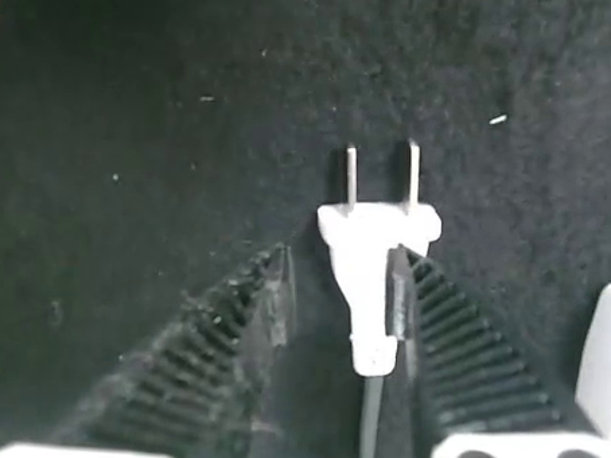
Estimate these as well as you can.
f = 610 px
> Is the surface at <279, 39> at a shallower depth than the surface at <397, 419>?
yes
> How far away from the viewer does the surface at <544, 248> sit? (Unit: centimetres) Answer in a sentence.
Along the camera's viewing axis, the surface at <544, 248> is 13.0 cm out.
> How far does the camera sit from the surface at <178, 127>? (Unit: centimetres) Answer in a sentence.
The range from the camera to the surface at <178, 127> is 11.9 cm.
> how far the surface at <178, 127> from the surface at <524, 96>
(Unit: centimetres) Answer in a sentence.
Measured in 3D, the distance from the surface at <178, 127> to the surface at <524, 96> is 6.9 cm.
